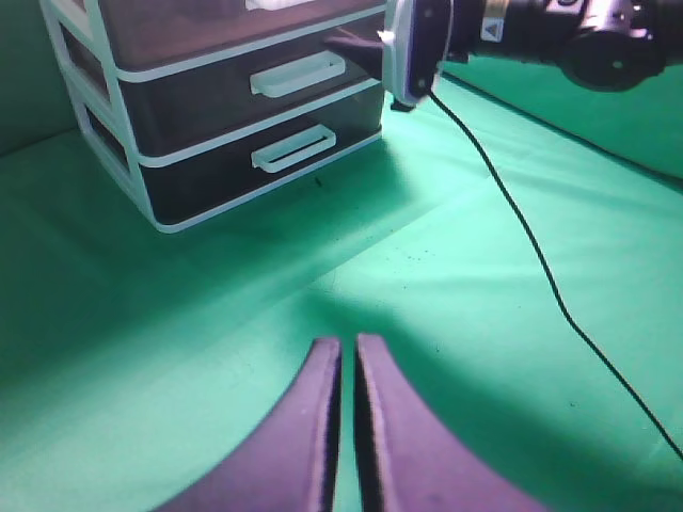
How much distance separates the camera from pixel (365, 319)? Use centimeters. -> The depth is 52.8 cm.
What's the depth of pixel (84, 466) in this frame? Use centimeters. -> Estimated at 41.3 cm.
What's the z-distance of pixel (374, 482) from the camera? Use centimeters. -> Its depth is about 7.4 cm.
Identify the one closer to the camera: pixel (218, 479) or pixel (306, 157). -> Pixel (218, 479) is nearer.
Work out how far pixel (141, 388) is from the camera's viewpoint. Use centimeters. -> About 46.2 cm.
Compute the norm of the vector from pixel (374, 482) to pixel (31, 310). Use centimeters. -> About 52.9 cm.
